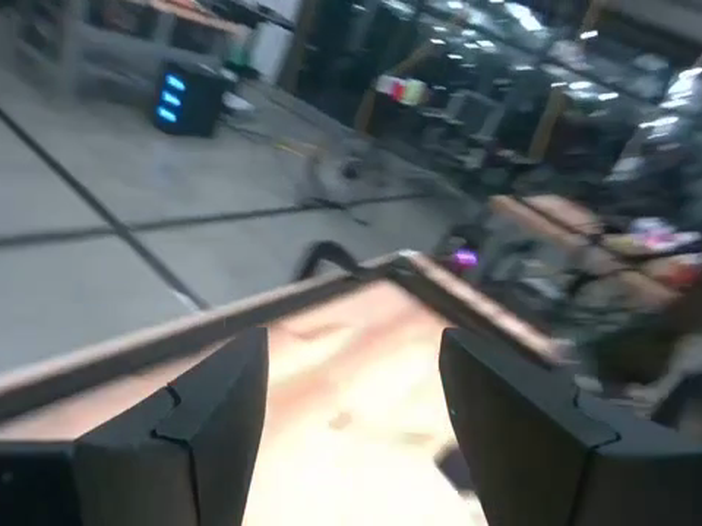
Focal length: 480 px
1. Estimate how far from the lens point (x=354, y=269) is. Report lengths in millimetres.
Close to 733 millimetres.
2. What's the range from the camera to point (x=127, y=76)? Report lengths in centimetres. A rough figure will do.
The depth is 331 centimetres.
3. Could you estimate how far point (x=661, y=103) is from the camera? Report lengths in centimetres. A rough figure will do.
385 centimetres from the camera.
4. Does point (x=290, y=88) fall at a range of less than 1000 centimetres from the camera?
Yes.
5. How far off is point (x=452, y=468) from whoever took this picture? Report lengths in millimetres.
About 494 millimetres from the camera.
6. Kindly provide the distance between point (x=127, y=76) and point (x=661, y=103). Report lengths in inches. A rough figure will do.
Roughly 160 inches.
